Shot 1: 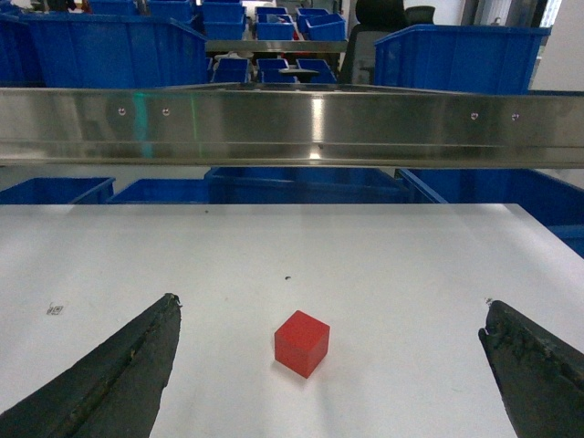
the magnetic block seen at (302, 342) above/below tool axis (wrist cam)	down: 16.3 cm
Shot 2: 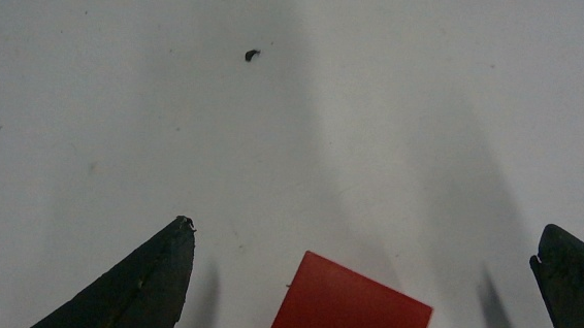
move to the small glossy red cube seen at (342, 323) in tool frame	left: 0.6 cm / down: 1.0 cm / back: 1.7 cm
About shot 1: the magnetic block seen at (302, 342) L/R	left
